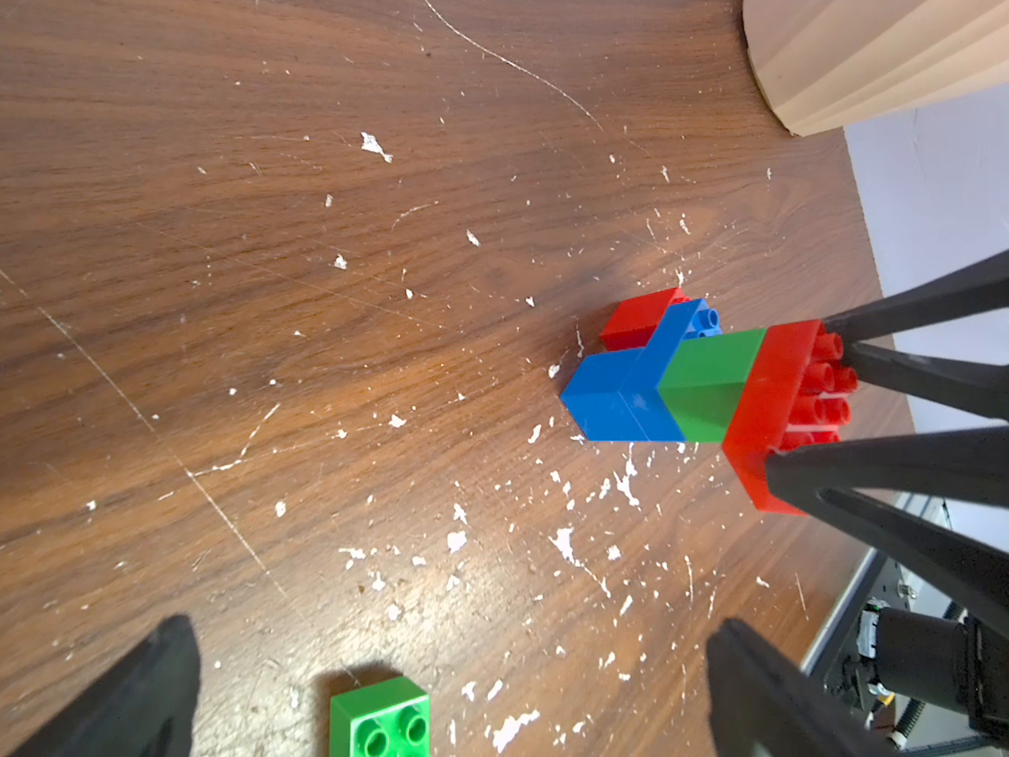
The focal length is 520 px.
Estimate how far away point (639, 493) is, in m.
0.303
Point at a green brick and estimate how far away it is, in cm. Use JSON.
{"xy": [377, 716], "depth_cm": 18.1}
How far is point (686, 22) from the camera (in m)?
0.404
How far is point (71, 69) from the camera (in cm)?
16.9
